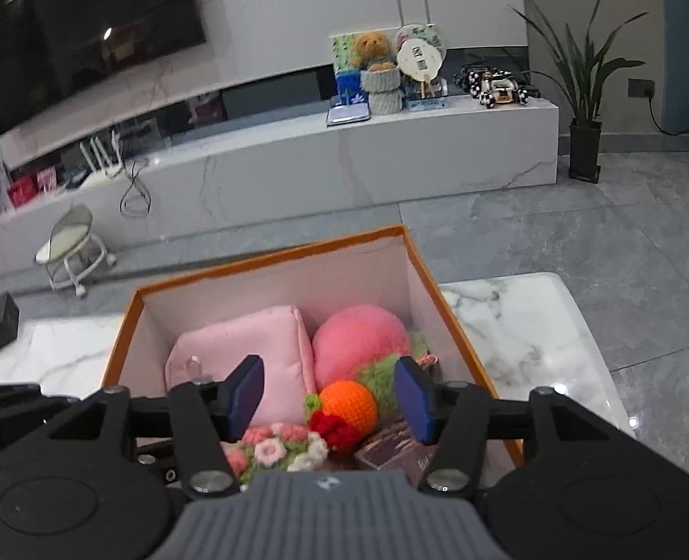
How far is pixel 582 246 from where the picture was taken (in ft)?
3.44

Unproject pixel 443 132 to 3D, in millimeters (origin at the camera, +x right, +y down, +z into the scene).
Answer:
(335, -494, 1262)

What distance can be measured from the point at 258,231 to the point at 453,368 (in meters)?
1.30

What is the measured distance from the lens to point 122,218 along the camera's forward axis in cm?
146.8

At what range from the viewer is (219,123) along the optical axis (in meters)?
1.52

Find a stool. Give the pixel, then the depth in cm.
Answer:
(75, 252), 129.1 cm

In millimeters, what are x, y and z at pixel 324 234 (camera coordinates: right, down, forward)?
(-67, -153, 1345)

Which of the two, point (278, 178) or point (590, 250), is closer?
point (590, 250)

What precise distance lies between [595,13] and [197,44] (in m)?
1.50

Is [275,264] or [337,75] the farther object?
[337,75]

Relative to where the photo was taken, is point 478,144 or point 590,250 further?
point 478,144

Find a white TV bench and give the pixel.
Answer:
(338, 165)

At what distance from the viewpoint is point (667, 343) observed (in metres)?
0.71

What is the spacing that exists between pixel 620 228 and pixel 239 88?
1489 mm

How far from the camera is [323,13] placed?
1241mm

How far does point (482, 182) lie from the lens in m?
1.36

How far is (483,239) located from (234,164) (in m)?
0.88

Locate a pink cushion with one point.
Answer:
[241,354]

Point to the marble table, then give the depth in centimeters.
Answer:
(526, 327), 34.2 centimeters

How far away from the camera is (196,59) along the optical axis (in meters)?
1.34

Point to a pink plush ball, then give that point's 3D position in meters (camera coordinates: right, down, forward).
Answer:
(360,343), at (0.011, 0.044, 0.275)

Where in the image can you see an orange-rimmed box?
(268,257)

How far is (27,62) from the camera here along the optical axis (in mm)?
1148
